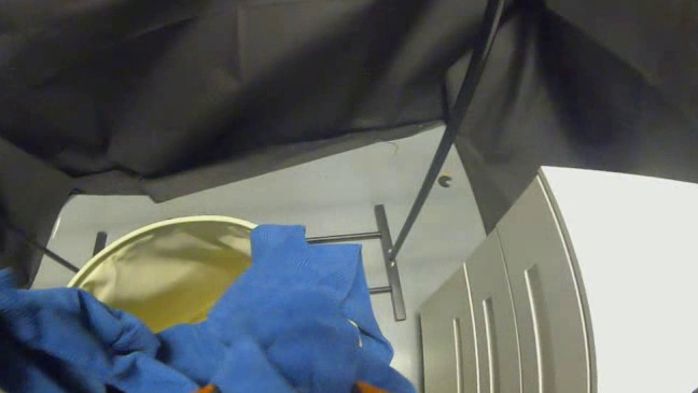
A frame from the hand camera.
The surface at [190, 97] lies at roughly 85.9 cm from the camera.
The vector from the surface at [283, 168] to the surface at [190, 97] has a length of 39.4 cm.
Looking through the camera, the surface at [98, 248] is about 85.2 cm away.
